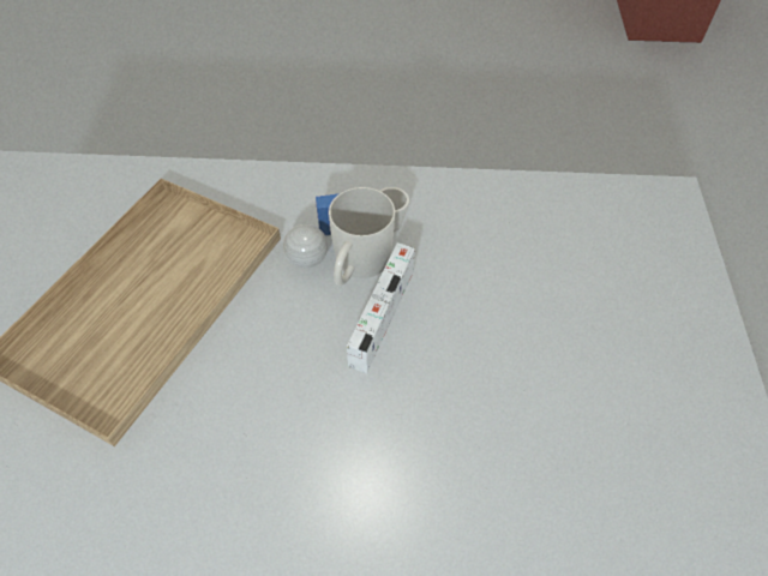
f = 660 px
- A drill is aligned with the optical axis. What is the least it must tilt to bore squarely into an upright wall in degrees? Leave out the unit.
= 55
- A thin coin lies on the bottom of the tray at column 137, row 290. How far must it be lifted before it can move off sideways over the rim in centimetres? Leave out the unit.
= 2
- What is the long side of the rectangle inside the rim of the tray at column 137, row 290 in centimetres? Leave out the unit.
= 33
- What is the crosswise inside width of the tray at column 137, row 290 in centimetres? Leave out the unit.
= 19
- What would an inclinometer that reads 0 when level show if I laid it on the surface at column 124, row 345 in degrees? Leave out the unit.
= 0
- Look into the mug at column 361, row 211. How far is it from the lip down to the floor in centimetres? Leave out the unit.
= 9
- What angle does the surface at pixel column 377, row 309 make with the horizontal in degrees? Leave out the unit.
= 1
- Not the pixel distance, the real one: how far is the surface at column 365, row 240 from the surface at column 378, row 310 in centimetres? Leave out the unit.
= 9
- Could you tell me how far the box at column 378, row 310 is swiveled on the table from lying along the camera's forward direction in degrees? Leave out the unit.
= 21
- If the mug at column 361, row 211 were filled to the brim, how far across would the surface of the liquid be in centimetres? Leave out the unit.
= 8
